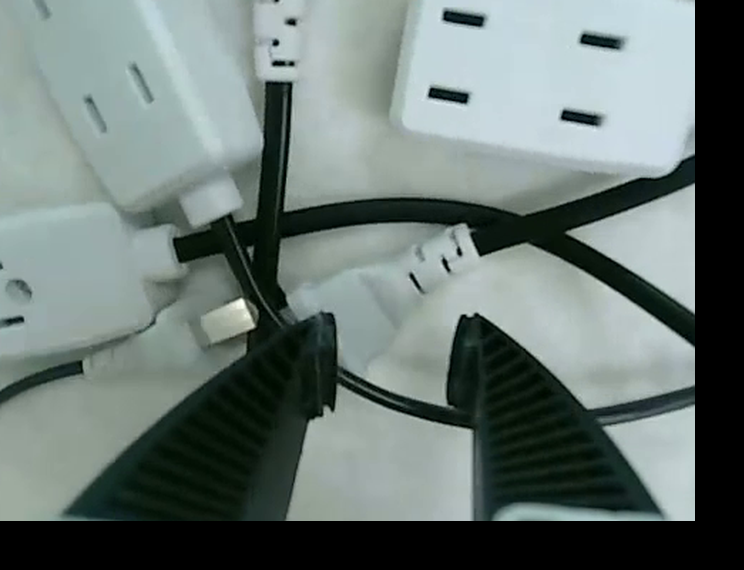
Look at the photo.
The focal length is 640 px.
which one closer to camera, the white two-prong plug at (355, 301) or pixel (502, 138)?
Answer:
Pixel (502, 138)
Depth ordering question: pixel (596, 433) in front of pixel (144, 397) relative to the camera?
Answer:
Yes
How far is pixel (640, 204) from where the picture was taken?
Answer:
About 121 mm
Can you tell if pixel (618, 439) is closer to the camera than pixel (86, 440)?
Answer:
Yes
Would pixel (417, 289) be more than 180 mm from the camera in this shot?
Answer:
No
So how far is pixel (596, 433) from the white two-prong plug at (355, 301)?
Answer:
About 59 mm
